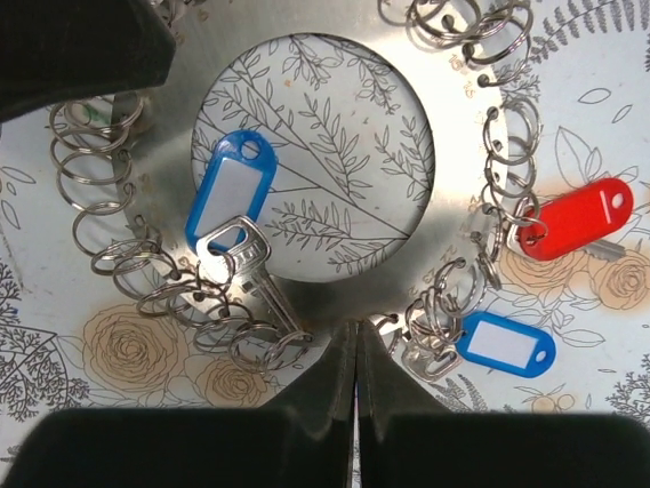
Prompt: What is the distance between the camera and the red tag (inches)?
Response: 6.9 inches

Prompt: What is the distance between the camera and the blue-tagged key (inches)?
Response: 6.4 inches

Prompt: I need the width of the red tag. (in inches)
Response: 0.8 inches

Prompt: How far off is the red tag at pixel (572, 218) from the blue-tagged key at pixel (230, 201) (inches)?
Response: 5.2 inches

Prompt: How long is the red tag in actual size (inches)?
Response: 1.9 inches

